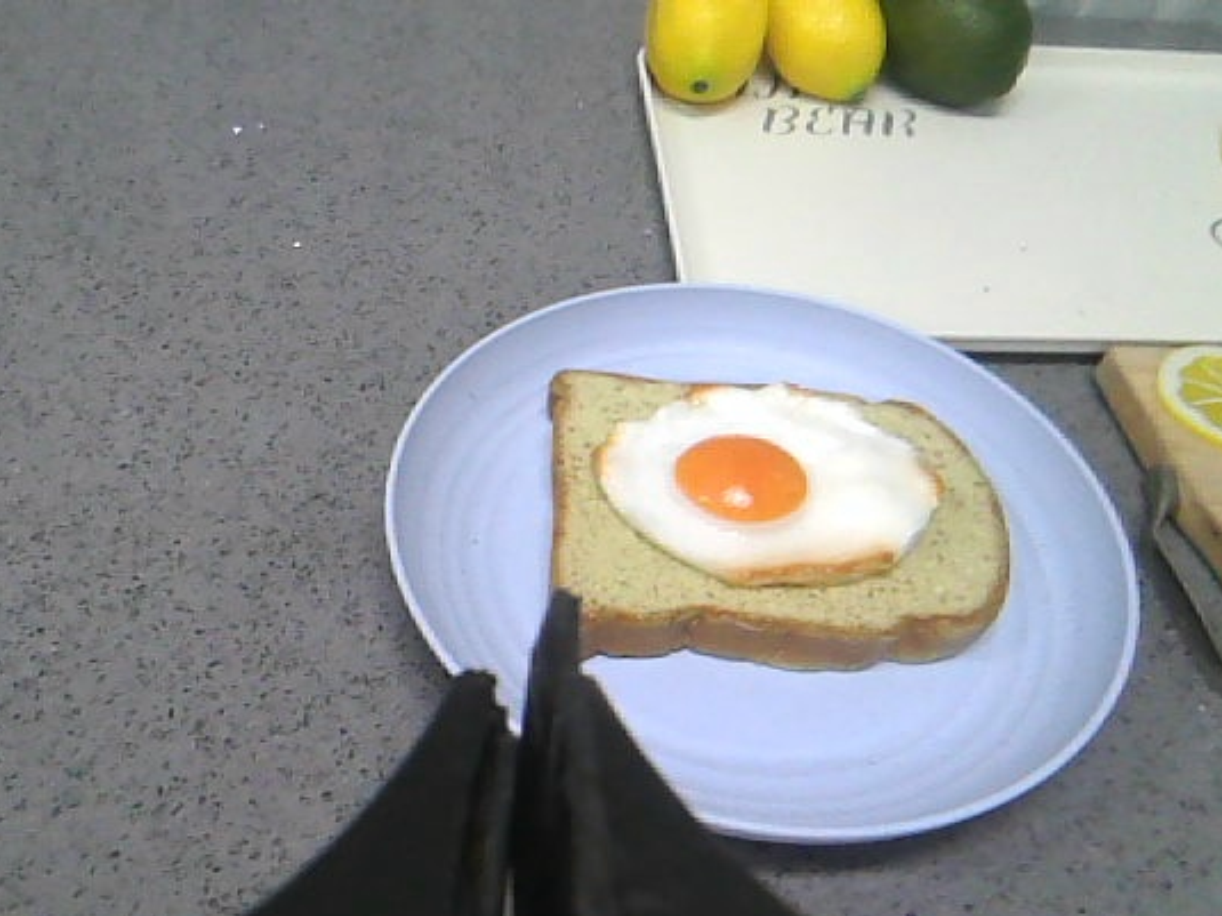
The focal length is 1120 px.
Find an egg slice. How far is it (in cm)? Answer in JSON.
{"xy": [770, 485], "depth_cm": 34.4}
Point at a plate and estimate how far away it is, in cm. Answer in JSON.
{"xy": [887, 752], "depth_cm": 31.9}
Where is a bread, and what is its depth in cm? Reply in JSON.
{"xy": [649, 604], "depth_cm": 32.6}
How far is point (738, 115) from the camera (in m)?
0.58
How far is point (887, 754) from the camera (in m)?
0.32
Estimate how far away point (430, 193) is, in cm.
52.0
